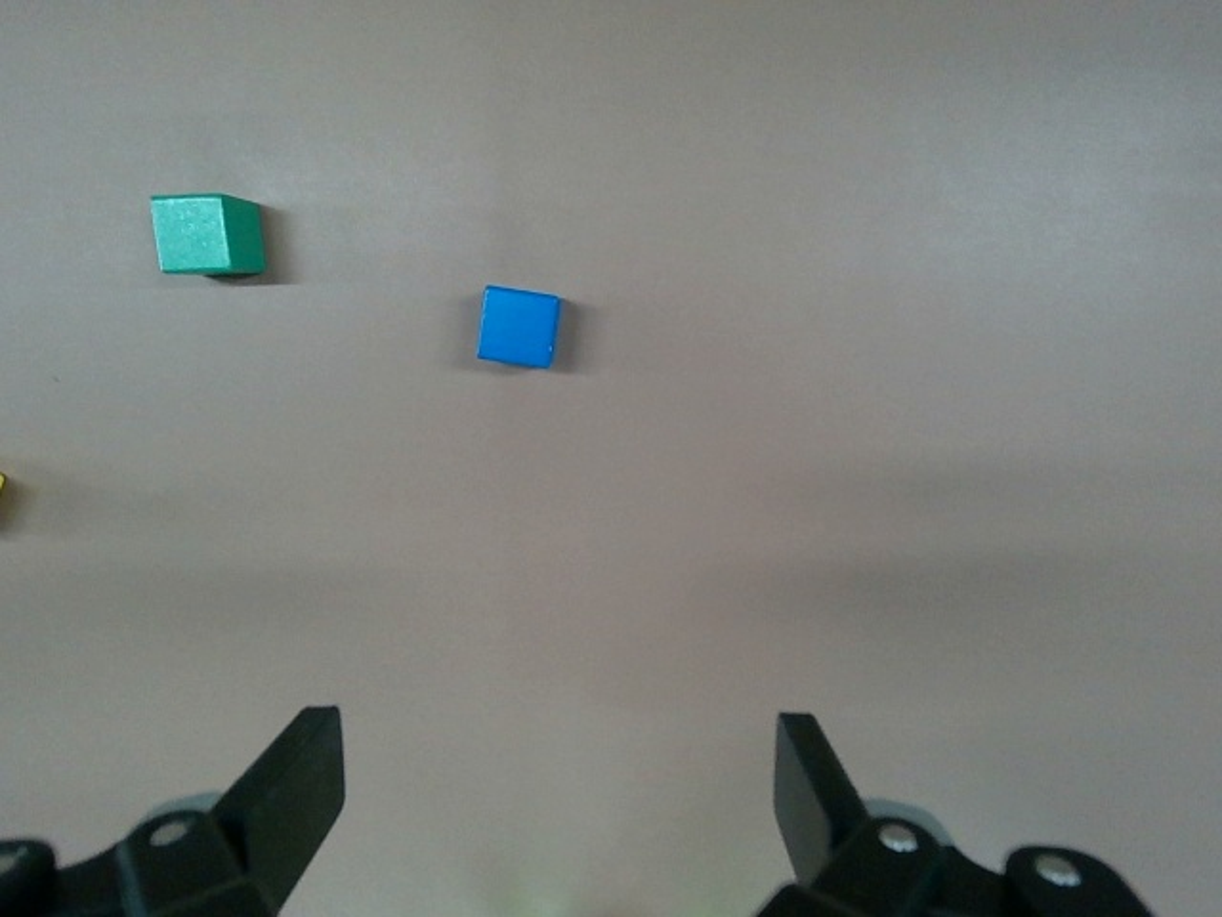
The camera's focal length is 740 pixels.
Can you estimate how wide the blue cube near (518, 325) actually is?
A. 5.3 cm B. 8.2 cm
A
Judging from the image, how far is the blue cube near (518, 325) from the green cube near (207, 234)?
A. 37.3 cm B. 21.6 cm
B
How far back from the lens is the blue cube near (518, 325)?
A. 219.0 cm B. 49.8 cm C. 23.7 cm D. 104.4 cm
B
